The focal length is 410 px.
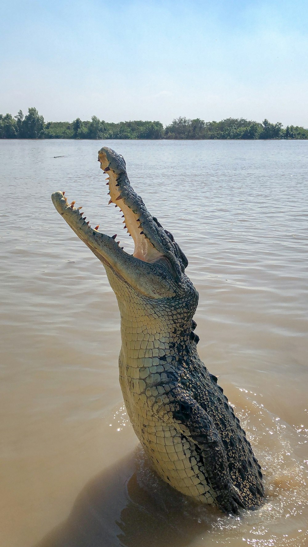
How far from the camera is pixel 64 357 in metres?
3.82

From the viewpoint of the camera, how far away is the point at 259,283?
5.61 metres

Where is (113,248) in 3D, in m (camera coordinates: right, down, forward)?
(-0.22, -0.14, 2.27)

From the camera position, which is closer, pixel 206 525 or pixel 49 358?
pixel 206 525

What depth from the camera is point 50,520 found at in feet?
7.57

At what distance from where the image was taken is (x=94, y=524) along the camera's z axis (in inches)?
91.4

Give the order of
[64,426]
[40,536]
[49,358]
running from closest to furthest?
[40,536]
[64,426]
[49,358]

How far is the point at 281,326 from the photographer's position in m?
4.59

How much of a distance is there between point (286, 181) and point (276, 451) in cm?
1543

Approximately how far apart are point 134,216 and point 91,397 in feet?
5.63

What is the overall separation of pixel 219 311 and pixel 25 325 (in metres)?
2.23

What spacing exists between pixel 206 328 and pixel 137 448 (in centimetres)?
186

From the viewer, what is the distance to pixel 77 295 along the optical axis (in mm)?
5062

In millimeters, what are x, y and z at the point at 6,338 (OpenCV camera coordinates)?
(-1444, 638, 3986)

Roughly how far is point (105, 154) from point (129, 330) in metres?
1.03

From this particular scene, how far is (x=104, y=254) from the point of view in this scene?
2.26 m

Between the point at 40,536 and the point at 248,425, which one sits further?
the point at 248,425

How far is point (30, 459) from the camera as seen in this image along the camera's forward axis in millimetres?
2699

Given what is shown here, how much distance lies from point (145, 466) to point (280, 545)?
0.94 metres

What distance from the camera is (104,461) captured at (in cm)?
281

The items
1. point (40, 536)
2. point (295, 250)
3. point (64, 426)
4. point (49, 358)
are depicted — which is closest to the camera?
point (40, 536)

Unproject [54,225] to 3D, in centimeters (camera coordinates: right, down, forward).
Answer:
(-205, -100, 842)
